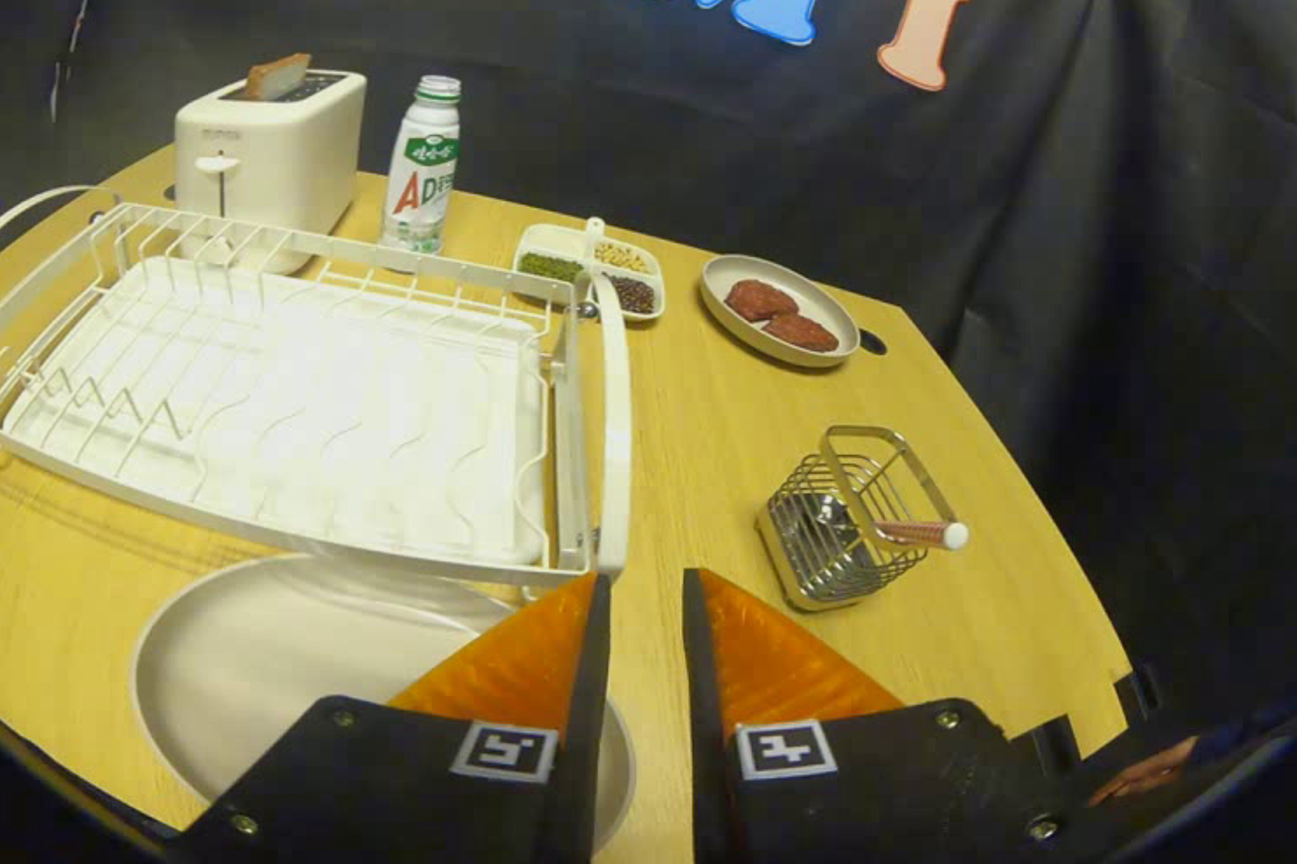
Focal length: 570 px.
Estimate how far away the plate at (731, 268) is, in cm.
70.6
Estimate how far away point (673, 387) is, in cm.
50.4
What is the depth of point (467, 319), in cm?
43.8
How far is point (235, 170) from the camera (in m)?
0.31
